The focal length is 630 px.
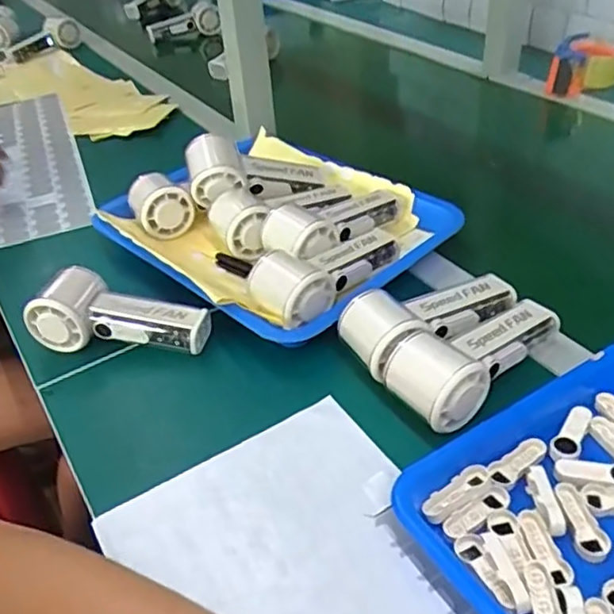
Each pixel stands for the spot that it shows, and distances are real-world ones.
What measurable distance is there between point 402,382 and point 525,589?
0.166 metres

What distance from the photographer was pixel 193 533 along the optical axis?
41.7 centimetres

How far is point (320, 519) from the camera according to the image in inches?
16.46

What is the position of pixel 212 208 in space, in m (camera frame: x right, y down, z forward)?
(-0.098, -0.102, 0.659)

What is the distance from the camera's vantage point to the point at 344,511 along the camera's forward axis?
42.3 cm

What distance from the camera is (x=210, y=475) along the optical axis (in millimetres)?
453

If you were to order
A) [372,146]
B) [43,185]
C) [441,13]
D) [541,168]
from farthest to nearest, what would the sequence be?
[372,146] > [441,13] > [541,168] > [43,185]

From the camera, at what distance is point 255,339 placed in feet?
1.741

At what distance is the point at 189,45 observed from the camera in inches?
52.77

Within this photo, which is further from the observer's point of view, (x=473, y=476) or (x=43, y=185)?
(x=43, y=185)

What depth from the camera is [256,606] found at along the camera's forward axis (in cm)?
37.9

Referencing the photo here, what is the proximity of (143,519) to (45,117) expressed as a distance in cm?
69.7

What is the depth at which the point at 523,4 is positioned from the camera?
1.058 meters

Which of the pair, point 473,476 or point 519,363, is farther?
point 519,363

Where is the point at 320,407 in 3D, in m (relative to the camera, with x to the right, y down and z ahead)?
(0.010, 0.079, 0.497)

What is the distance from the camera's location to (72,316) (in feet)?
1.753

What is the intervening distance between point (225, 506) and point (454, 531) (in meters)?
0.152

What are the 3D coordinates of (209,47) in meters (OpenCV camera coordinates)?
(-0.204, -0.545, 1.331)

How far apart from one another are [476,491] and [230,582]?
0.167 meters

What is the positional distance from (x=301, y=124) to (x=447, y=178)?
34.5 cm

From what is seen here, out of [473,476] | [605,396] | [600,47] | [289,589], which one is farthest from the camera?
[600,47]

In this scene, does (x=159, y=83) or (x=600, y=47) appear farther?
(x=159, y=83)

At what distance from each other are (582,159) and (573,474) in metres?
0.763
